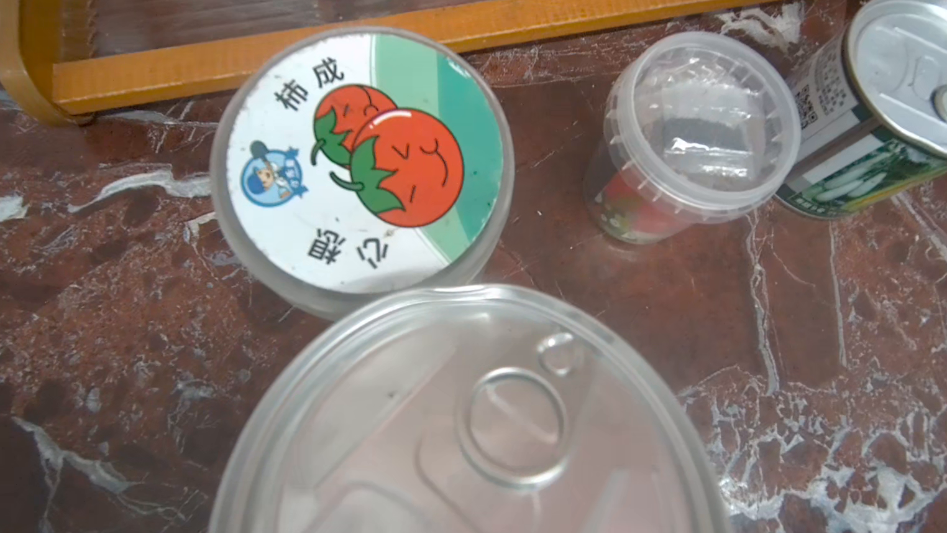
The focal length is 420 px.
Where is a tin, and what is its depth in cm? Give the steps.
Position in the image: (913, 96)
Endpoints: (852, 20), (920, 182)
Apparent span = sqrt((920 - 852)^2 + (182 - 20)^2) = 176 px
Real span: about 6.9 cm
Distance from the camera = focal length * real span / apparent span = 420 * 6.9 / 176 = 16.5 cm
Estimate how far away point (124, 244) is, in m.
0.189
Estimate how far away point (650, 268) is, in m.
0.204
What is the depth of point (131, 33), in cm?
21.6
